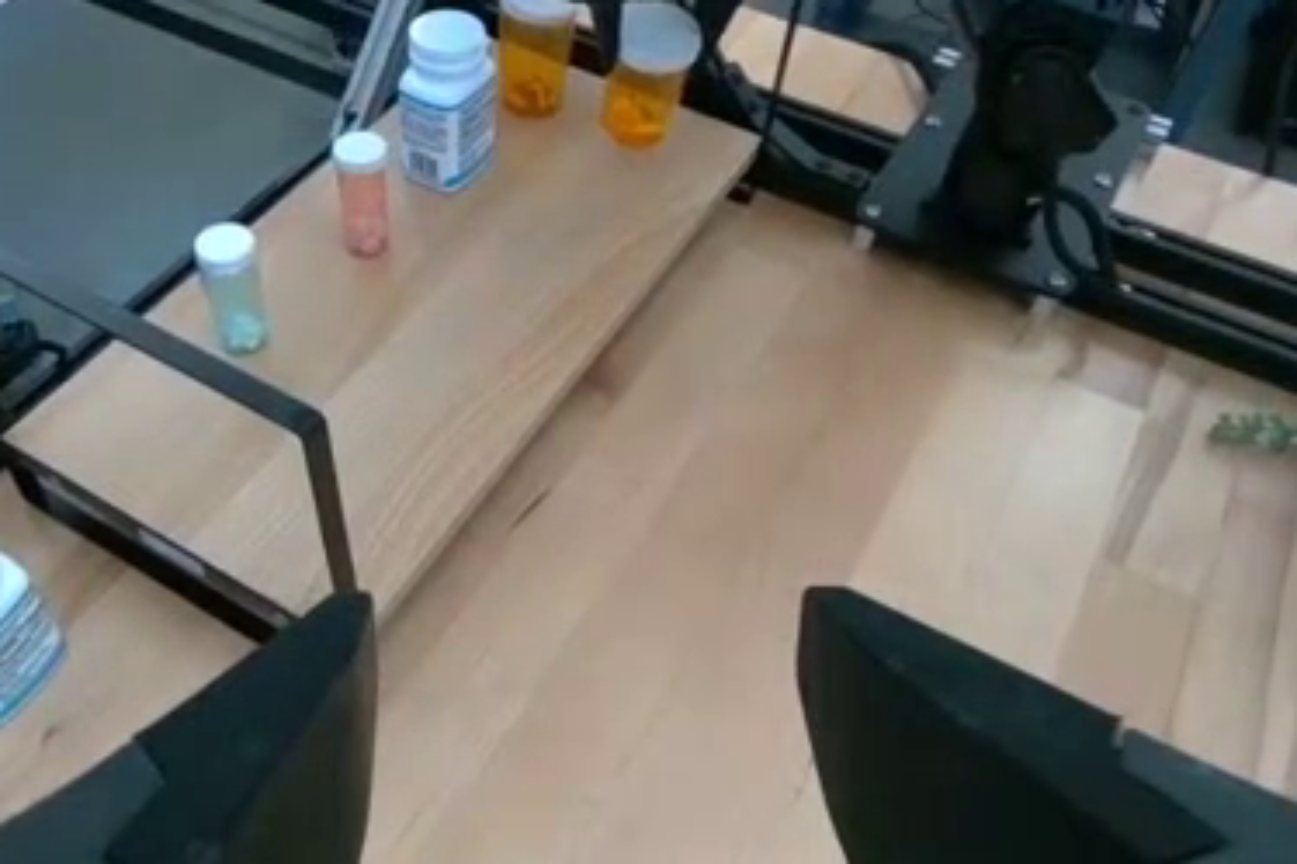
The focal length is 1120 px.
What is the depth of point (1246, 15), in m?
1.826
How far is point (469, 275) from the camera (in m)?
0.578
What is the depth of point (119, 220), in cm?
199.6
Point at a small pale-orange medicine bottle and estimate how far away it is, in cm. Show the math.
Pixel: (355, 154)
Endpoints: (360, 133), (360, 255)
Apparent span = 255 - 133 = 122 px
Physical span ≈ 6.3 cm
Distance = focal length · physical span / apparent span = 1120 · 6.3 / 122 = 57.8 cm
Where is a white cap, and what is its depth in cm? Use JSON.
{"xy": [227, 244], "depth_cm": 49.8}
